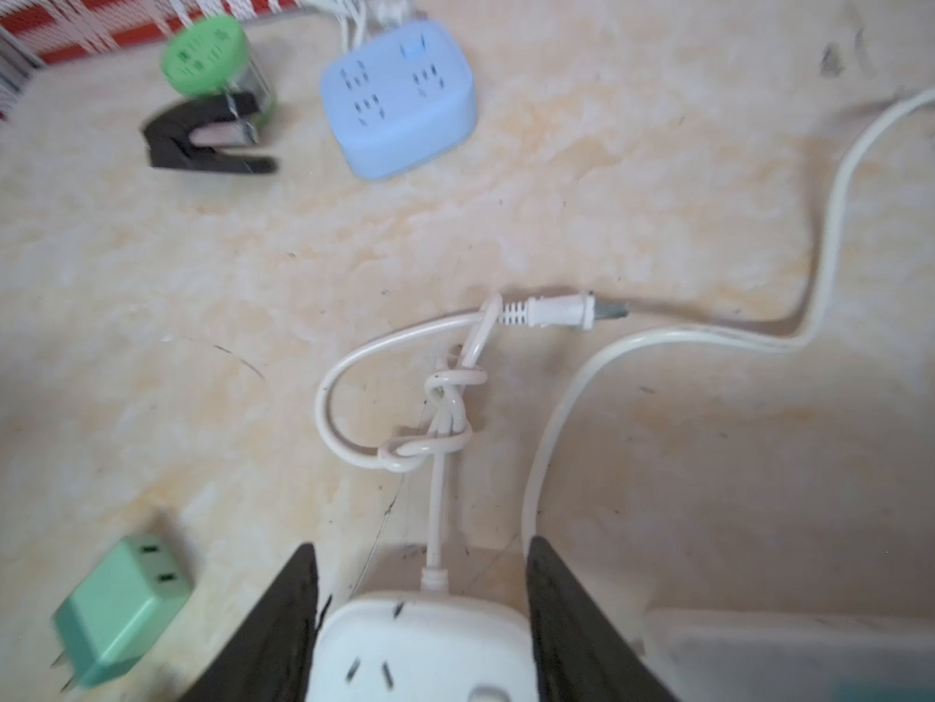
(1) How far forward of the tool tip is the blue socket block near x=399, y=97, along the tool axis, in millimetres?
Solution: 235 millimetres
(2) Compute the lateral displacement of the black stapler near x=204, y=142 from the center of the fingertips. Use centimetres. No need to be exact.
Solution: left 16 centimetres
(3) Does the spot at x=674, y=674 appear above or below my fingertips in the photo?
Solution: below
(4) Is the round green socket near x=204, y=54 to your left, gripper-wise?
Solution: yes
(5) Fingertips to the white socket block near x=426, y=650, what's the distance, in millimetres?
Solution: 76 millimetres
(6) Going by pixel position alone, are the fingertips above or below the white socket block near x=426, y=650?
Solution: above
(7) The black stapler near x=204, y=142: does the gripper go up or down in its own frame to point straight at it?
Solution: up
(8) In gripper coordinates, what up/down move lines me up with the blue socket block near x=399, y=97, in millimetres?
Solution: up 106 millimetres
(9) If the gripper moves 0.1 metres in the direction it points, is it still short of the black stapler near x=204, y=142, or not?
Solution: yes
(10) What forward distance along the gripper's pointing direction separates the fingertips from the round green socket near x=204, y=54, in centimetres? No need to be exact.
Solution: 29 centimetres
